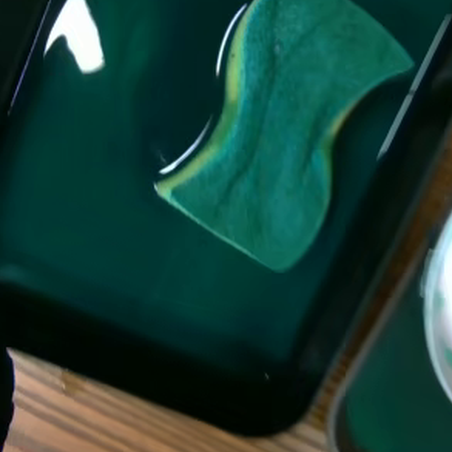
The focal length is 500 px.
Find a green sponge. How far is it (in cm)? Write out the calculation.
Position in the image: (313, 51)
Edges: (218, 235), (350, 1)
Span in pixels = sqrt((350 - 218)^2 + (235 - 1)^2) = 269 px
Physical span: about 11.0 cm
Depth = focal length * physical span / span in pixels = 500 * 11.0 / 269 = 20.4 cm
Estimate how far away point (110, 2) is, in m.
0.226
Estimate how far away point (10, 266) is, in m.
0.244
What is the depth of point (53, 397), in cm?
25.8
